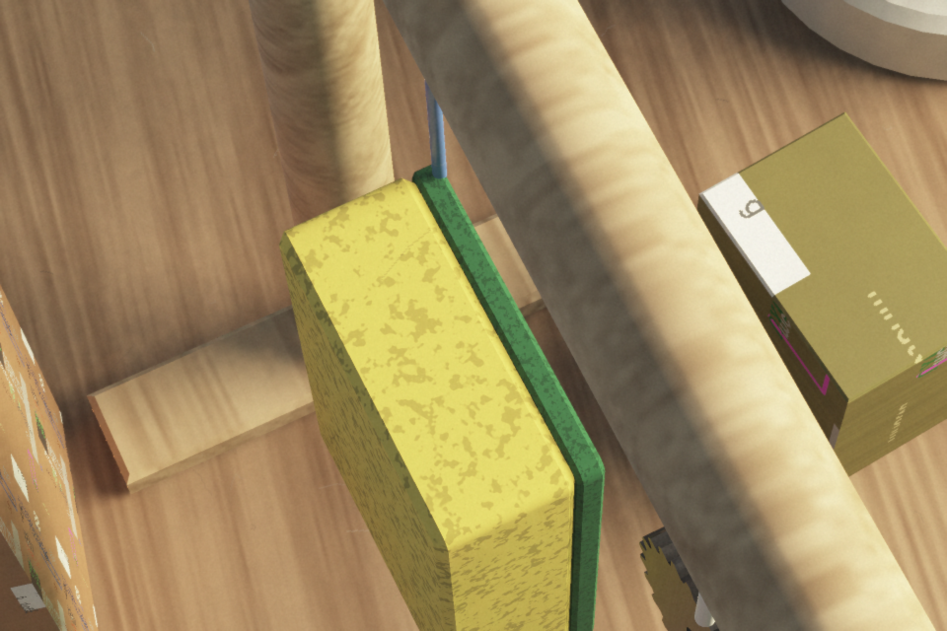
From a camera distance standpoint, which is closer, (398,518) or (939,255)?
(398,518)

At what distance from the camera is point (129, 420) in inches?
29.37

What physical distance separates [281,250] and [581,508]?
78 mm

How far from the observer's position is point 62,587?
669mm

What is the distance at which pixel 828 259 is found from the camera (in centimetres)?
69.4

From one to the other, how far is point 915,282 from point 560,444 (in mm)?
219

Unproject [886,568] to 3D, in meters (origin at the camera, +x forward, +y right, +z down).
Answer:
(0.369, 0.058, 0.035)

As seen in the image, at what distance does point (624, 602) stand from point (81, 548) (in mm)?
152

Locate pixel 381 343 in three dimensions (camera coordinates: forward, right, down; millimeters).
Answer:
(507, -18, 5)

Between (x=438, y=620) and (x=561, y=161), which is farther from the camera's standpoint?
(x=438, y=620)

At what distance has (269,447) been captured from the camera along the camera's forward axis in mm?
755

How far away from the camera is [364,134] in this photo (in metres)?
0.62

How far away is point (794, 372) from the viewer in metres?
0.71

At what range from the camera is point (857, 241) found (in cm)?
69.6

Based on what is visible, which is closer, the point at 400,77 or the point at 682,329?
the point at 682,329

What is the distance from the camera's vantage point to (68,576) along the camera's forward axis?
688 mm

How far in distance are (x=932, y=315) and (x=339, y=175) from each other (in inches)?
6.46
